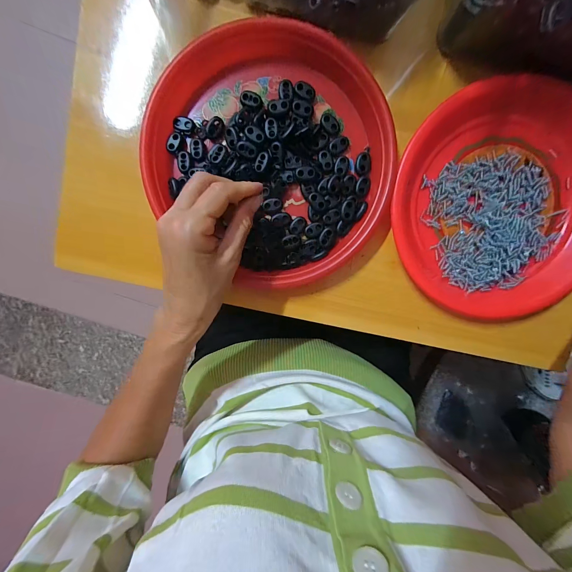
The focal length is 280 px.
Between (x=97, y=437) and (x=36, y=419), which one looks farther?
(x=36, y=419)

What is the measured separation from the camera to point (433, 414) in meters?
0.80

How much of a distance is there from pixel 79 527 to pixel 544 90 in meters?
0.52

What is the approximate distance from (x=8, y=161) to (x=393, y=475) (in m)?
1.35

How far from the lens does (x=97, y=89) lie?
0.30 m

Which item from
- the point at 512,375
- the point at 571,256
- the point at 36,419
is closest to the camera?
the point at 571,256

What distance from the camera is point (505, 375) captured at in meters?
0.78

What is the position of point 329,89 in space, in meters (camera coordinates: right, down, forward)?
(0.045, -0.203, 0.290)

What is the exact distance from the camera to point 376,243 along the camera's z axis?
0.31 m

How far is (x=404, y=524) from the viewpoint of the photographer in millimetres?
172

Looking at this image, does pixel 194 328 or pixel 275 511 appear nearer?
pixel 275 511

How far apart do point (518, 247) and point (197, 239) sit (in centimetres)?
31.9

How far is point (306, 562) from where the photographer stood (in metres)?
0.14

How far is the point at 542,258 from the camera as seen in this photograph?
1.016 feet

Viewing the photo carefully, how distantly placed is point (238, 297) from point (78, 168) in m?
0.22

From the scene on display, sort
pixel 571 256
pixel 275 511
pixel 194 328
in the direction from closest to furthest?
pixel 275 511
pixel 194 328
pixel 571 256

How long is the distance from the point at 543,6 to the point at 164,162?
1.125 feet

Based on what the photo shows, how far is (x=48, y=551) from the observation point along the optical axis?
0.557 feet

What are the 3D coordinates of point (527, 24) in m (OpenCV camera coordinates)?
(0.200, -0.216, 0.233)

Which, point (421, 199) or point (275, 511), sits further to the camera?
point (421, 199)

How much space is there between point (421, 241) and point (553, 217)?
147 millimetres

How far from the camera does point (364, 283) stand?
316 mm

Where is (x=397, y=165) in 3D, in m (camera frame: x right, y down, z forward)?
(0.109, -0.118, 0.275)
